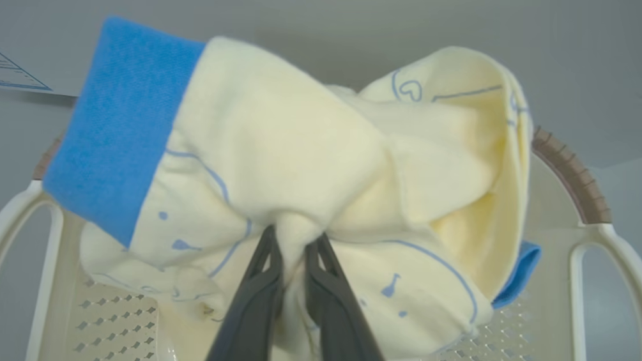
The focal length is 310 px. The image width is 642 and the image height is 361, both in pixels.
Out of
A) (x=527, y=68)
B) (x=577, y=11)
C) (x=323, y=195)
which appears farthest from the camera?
(x=527, y=68)

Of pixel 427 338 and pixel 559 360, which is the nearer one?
pixel 427 338

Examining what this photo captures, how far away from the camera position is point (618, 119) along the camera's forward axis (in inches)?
9.06

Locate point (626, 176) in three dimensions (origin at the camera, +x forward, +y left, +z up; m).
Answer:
(0.372, -0.347, 0.005)

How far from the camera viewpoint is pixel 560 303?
0.508ft

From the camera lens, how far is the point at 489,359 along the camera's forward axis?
0.590 ft

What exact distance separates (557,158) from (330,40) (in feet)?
0.423

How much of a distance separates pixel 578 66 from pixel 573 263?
108mm

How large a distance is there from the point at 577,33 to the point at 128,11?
0.768 feet

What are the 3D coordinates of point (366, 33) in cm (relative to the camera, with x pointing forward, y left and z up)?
(17.3, -2.4, 7.9)

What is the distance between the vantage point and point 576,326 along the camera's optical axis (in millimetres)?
148

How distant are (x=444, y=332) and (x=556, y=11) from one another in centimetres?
14.6

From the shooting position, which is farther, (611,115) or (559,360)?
(611,115)

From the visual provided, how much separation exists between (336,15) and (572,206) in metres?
0.147

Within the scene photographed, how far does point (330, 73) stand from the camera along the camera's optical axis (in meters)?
0.213

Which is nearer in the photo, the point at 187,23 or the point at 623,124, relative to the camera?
the point at 187,23

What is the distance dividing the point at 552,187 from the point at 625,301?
296 millimetres

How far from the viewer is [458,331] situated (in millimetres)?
106

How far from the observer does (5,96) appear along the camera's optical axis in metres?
0.260

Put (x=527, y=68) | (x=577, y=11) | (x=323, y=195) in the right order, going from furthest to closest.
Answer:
1. (x=527, y=68)
2. (x=577, y=11)
3. (x=323, y=195)

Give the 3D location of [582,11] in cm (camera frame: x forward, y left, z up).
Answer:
(14.4, -11.5, 7.5)

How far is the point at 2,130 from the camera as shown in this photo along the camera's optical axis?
254 mm

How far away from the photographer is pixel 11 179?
0.247 m
